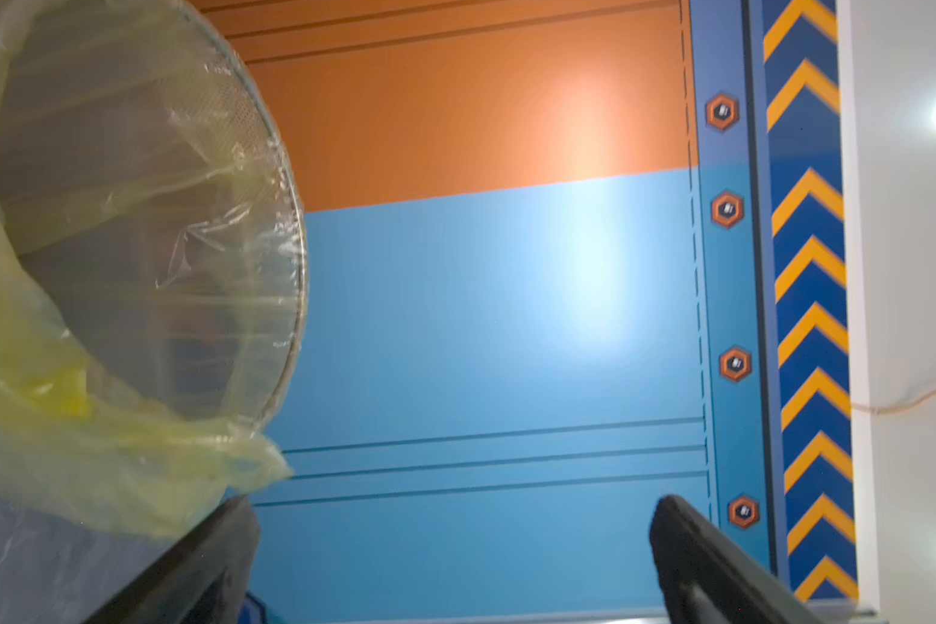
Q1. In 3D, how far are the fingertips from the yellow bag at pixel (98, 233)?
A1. roughly 15.2 inches

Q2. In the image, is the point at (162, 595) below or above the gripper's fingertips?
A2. below

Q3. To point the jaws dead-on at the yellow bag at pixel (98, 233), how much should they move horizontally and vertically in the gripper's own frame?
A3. 11.6 inches left, then 0.9 inches down

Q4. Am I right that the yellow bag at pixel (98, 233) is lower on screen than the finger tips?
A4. no

